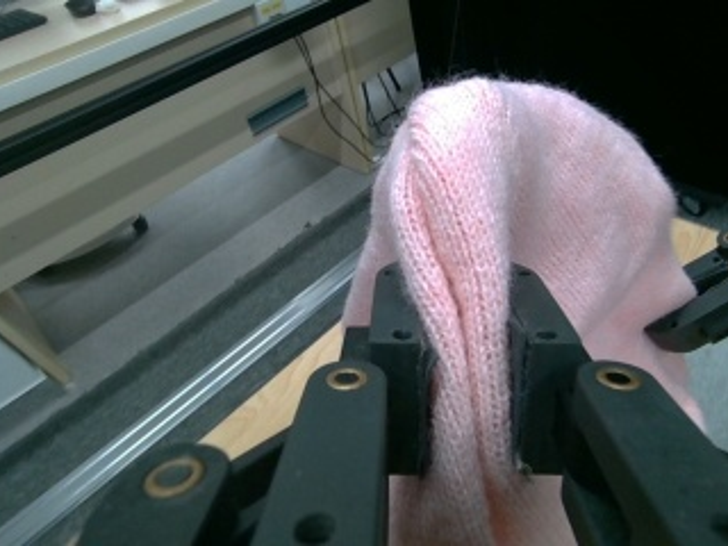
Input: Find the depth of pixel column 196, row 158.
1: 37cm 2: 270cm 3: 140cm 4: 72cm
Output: 3
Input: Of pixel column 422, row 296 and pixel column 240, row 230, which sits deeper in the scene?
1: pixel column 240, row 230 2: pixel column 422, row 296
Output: 1
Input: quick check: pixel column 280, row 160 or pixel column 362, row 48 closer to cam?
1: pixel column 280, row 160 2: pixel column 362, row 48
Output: 2
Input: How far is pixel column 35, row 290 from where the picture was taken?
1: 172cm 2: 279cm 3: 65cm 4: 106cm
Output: 1
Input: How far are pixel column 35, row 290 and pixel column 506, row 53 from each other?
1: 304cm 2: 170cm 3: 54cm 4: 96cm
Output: 2
